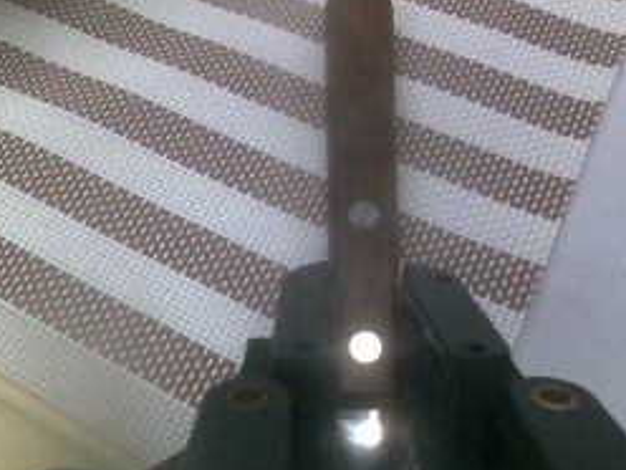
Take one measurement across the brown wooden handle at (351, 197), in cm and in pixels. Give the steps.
Physical span: about 1.1 cm
Endpoints: (328, 198), (394, 197)
Apparent span = sqrt((394 - 328)^2 + (198 - 197)^2) = 66 px
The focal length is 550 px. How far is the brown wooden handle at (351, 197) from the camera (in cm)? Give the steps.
Distance from the camera = focal length * physical span / apparent span = 550 * 1.1 / 66 = 9.2 cm
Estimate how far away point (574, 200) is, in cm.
11.8
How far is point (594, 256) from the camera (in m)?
0.11
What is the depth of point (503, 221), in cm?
11.7
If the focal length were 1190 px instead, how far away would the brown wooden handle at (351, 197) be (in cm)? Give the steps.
Distance from the camera = focal length * physical span / apparent span = 1190 * 1.1 / 66 = 19.8 cm
